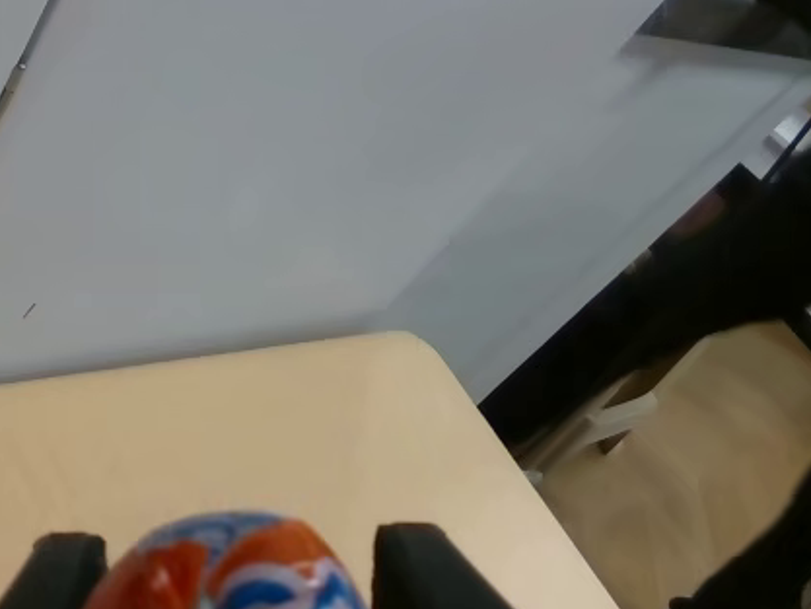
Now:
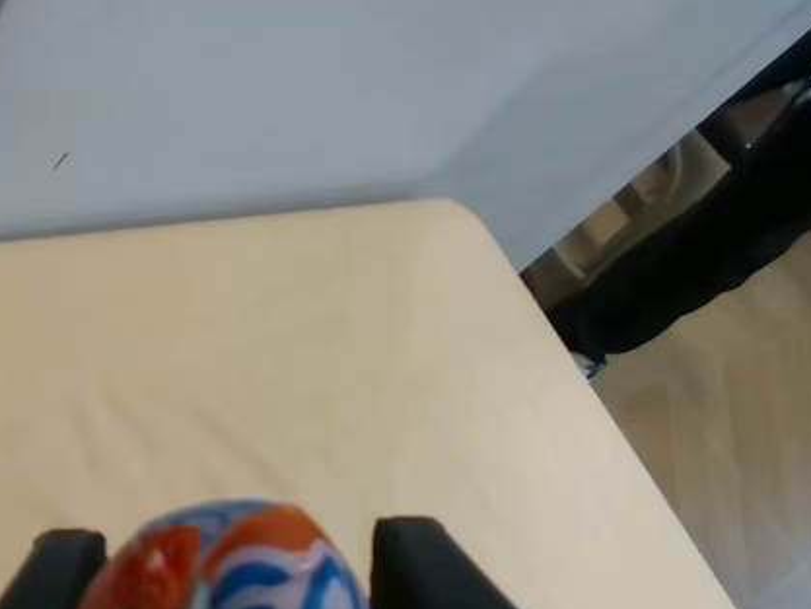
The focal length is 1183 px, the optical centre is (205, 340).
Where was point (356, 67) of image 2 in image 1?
[306, 214]
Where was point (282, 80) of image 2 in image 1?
[236, 229]
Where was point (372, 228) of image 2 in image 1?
[330, 362]
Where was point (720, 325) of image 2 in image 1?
[693, 442]
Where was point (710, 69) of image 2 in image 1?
[647, 202]
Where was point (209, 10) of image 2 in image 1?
[163, 170]
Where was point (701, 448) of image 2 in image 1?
[682, 566]
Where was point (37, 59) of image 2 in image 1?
[5, 220]
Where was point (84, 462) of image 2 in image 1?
hidden
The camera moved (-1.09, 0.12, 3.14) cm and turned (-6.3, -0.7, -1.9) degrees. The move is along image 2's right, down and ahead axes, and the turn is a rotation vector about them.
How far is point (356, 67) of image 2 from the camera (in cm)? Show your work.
Same point in image 1: (306, 214)
Lens distortion: small
Without the rotation = (306, 214) rotated by (6.3, 0.7, 1.9) degrees = (329, 84)
Parallax in x = 329 − 356 = -27 px
Pixels from centre = 329 − 205 = 124 px
Depth = (focal length × move right − pixels from centre × move ahead) ÷ parallax = (1183 × (-1.09) − 124 × 3.14) ÷ (-27) = (-1289.47 − 389.36) ÷ (-27) = -1678.83 ÷ (-27) = 62.2 cm
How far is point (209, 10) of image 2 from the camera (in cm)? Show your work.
Same point in image 1: (163, 170)
Lens distortion: small
Without the rotation = (163, 170) rotated by (6.3, 0.7, 1.9) degrees = (185, 34)
Parallax in x = 185 − 209 = -24 px
Pixels from centre = 185 − 205 = -20 px
Depth = (focal length × move right − pixels from centre × move ahead) ÷ parallax = (1183 × (-1.09) − (-20) × 3.14) ÷ (-24) = (-1289.47 − (-62.8)) ÷ (-24) = -1226.67 ÷ (-24) = 51.1 cm
